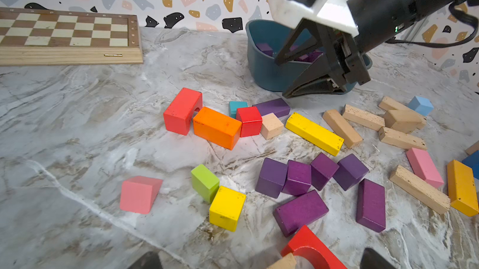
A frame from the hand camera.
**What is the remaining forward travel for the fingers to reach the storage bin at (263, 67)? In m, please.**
0.30 m.

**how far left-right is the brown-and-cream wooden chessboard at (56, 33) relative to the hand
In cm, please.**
Left: 32 cm.

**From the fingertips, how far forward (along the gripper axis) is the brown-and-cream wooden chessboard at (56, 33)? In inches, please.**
12 in.

